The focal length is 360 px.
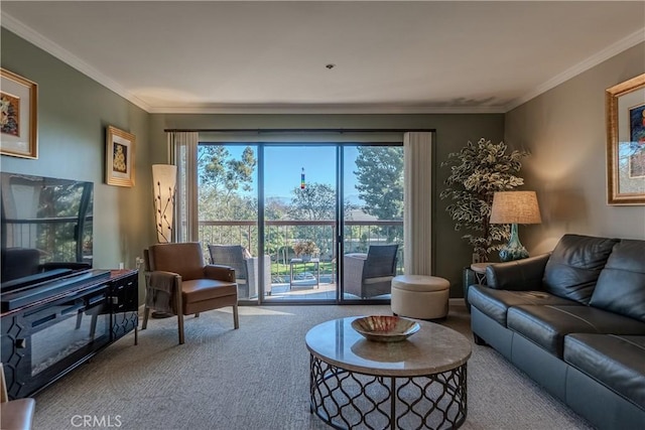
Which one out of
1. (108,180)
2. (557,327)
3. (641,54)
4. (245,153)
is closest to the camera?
(557,327)

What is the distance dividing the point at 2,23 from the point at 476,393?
3.96m

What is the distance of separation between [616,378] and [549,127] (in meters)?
2.81

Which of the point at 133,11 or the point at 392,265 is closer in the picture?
the point at 133,11

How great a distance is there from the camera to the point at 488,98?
4.14 metres

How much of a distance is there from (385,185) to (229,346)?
106 inches

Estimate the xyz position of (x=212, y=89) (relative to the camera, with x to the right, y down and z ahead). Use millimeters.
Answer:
(-1177, -1344, 3807)

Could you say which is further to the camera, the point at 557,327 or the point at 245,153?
the point at 245,153

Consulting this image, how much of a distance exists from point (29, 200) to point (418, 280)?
11.2 ft

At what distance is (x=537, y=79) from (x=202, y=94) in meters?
3.50

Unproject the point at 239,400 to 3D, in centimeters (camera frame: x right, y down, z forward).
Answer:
(-52, 117, 225)

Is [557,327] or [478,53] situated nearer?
[557,327]

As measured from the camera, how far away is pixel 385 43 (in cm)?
275

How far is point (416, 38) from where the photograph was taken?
2.67m

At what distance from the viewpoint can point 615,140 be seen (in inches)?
112

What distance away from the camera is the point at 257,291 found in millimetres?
4562

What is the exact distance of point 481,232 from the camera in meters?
4.48

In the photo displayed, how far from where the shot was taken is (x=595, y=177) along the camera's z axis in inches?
122

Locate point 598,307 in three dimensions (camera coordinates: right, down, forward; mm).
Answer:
(1921, 646, 2486)

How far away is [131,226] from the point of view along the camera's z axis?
411 cm

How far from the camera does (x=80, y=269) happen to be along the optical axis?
2719 millimetres

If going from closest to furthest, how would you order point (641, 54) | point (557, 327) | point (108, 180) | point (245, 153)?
point (557, 327) → point (641, 54) → point (108, 180) → point (245, 153)

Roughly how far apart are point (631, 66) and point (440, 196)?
2177mm
